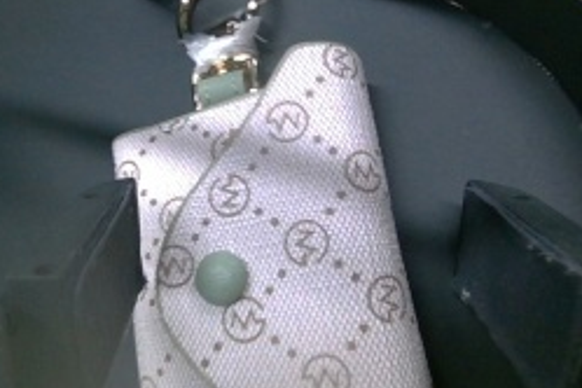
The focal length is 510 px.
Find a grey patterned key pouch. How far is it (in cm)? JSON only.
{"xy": [283, 372], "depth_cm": 7.9}
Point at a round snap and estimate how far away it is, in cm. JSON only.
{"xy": [223, 269], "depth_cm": 8.8}
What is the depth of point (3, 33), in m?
0.17
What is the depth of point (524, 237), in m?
0.07
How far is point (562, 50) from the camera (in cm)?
9.9
